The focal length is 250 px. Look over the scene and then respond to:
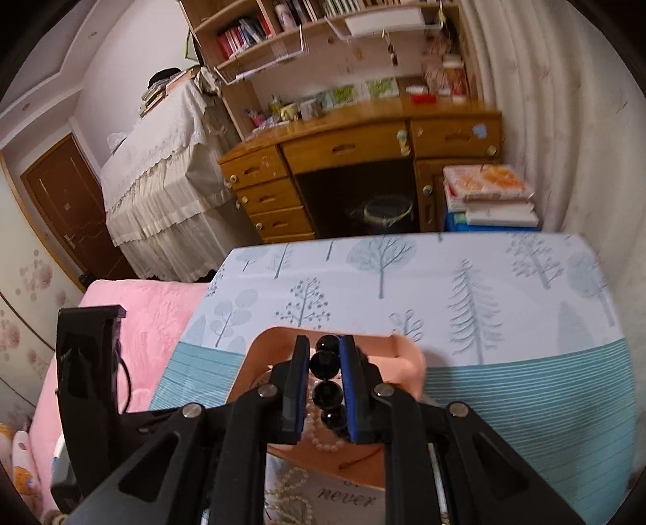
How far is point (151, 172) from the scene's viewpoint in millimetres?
1087

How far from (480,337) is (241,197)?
3.796ft

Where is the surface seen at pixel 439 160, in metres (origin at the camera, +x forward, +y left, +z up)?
(0.735, -0.409, 0.417)

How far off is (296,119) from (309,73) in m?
0.320

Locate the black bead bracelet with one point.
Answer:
(326, 364)

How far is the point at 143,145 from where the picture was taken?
41.61 inches

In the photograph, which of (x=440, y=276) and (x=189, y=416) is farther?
(x=440, y=276)

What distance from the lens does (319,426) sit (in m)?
0.207

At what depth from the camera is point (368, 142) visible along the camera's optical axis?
2.531 feet

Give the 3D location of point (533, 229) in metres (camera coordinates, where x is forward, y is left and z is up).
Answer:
(0.482, -0.572, 0.131)

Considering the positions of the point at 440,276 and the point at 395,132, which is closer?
the point at 440,276

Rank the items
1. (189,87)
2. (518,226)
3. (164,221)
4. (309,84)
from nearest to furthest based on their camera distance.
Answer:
1. (518,226)
2. (189,87)
3. (309,84)
4. (164,221)

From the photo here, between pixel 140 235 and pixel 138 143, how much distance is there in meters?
0.657

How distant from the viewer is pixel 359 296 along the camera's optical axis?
1.005 ft

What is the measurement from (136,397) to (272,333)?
0.549 m

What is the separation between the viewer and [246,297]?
374 millimetres

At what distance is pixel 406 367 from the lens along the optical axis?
0.223 m

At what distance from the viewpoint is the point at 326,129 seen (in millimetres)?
773
